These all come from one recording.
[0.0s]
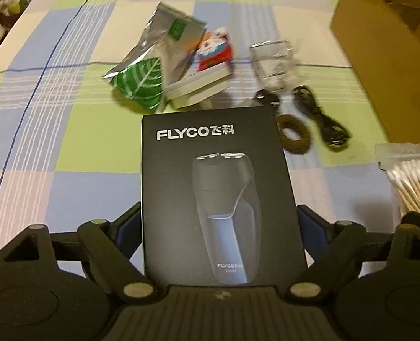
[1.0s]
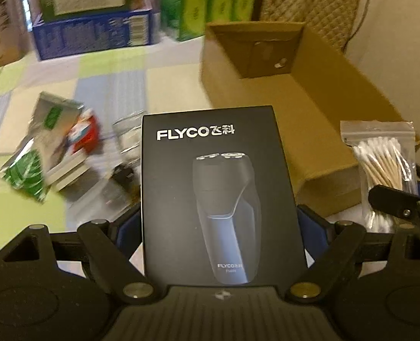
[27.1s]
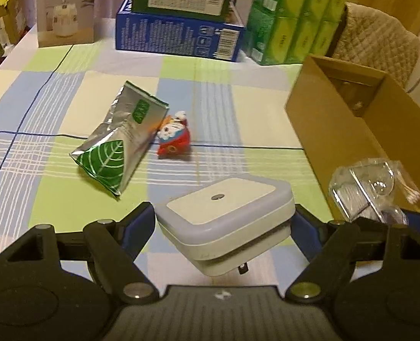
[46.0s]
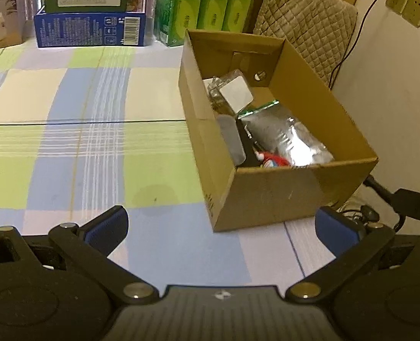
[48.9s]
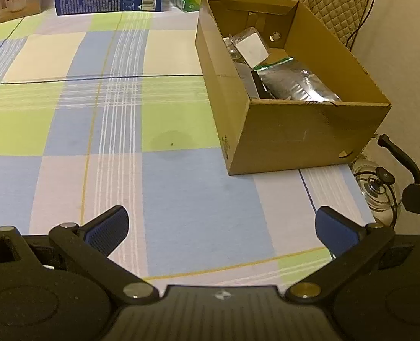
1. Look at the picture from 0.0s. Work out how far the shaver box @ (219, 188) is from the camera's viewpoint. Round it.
I'd say 14 cm.
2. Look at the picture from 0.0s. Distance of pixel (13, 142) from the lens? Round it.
I'd say 29 cm.
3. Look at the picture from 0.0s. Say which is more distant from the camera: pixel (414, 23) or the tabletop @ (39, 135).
It's pixel (414, 23).
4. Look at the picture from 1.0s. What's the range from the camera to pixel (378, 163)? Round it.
About 19 cm from the camera.
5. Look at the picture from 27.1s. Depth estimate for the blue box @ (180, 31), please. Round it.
55 cm, roughly.
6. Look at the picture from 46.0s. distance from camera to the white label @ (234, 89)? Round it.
Maybe 51 cm.
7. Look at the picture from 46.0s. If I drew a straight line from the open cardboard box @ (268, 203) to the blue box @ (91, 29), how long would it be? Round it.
They're about 56 cm apart.
